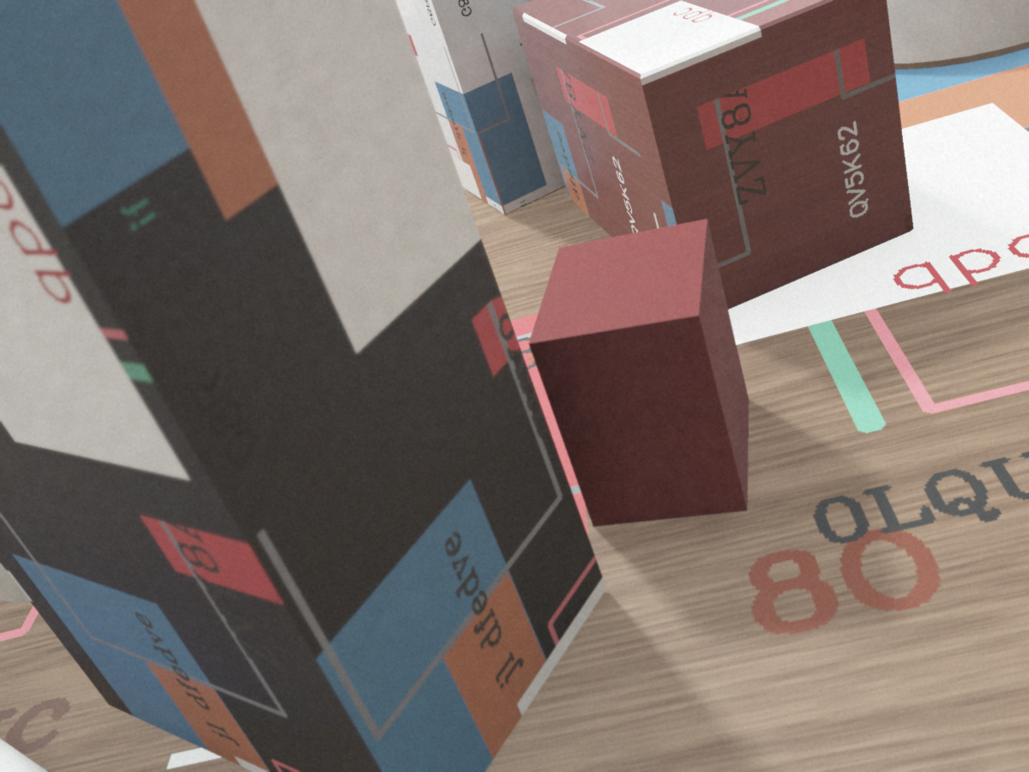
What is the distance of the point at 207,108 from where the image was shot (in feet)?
0.433

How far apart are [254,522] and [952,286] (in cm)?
20.3

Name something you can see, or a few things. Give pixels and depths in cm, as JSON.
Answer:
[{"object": "block", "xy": [646, 376], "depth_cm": 21.2}]

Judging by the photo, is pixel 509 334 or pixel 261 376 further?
pixel 509 334

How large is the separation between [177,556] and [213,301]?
0.046 metres

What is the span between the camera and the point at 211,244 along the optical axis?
0.440 ft

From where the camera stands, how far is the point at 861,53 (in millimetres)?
272

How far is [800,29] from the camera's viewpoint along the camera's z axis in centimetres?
26.5

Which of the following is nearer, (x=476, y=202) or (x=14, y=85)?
(x=14, y=85)

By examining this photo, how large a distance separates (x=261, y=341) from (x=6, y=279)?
3.2 centimetres

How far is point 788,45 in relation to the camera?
0.266m

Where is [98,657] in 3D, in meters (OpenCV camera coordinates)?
(-0.086, 0.056, 0.219)

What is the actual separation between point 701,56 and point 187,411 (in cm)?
17.7

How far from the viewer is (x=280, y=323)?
14.4cm

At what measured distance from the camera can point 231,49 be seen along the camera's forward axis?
134mm

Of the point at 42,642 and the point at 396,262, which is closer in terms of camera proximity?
the point at 396,262

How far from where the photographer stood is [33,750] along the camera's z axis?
23.4 cm

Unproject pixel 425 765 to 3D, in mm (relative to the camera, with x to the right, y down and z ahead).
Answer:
(-15, 64, 177)
